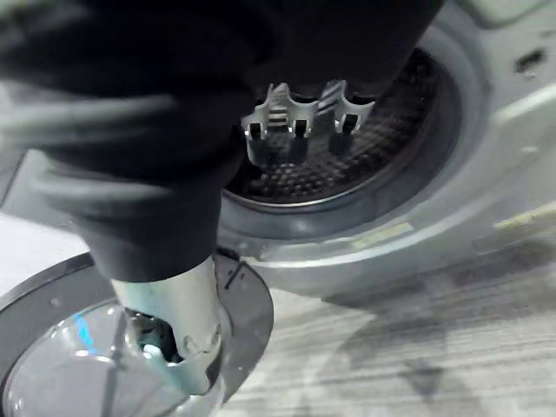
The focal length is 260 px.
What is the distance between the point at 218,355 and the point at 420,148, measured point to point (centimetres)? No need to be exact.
It comes to 33 cm.
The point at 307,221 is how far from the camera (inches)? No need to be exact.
Looks like 18 in.
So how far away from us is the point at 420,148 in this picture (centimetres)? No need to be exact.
The depth is 33 cm.
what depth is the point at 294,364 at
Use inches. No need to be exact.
29 in or so.
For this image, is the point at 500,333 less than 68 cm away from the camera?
yep
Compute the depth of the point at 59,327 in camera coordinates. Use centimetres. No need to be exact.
Roughly 29 cm.
